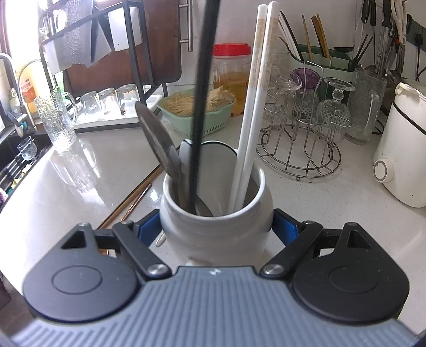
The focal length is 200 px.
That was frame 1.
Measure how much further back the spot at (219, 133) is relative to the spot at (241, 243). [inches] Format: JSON {"value_in": 11.9}
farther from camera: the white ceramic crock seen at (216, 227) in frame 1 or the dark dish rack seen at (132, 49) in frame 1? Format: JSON {"value": "dark dish rack"}
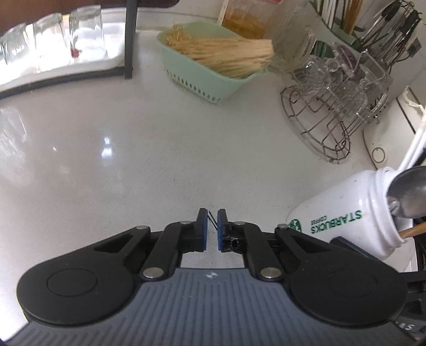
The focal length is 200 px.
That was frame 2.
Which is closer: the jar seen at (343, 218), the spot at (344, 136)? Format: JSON {"value": "jar seen at (343, 218)"}
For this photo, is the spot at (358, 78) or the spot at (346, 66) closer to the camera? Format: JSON {"value": "spot at (346, 66)"}
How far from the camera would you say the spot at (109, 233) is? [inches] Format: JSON {"value_in": 6.3}
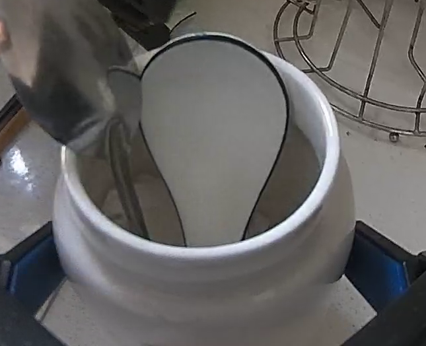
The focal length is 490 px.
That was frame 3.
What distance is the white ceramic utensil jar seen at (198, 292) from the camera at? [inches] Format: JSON {"value_in": 3.8}
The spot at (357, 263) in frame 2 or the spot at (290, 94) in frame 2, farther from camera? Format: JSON {"value": "spot at (290, 94) in frame 2"}
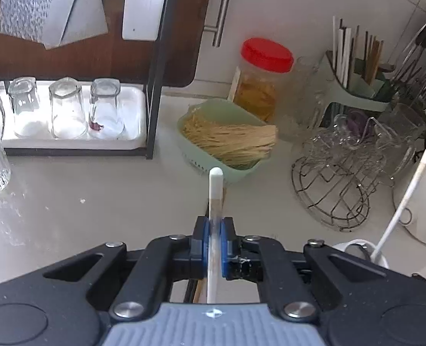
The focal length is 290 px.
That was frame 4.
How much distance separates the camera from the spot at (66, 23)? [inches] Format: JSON {"value_in": 11.0}
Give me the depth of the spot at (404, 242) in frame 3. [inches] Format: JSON {"value_in": 9.3}
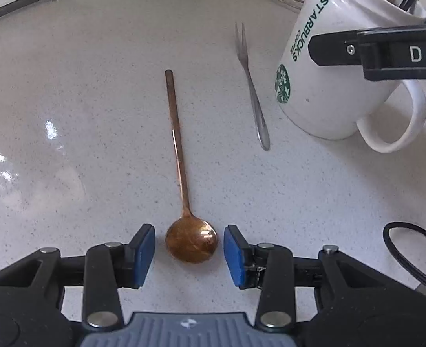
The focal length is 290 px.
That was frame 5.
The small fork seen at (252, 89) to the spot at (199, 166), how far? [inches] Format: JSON {"value_in": 3.5}
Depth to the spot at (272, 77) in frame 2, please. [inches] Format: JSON {"value_in": 14.1}
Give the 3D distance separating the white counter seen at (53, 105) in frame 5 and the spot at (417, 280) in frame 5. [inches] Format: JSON {"value_in": 13.0}
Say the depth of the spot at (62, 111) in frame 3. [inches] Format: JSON {"value_in": 3.6}
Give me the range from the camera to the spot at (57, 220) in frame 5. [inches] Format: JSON {"value_in": 6.7}
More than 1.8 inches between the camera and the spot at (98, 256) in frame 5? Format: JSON {"value": true}
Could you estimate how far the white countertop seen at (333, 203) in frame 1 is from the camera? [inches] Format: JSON {"value_in": 10.0}
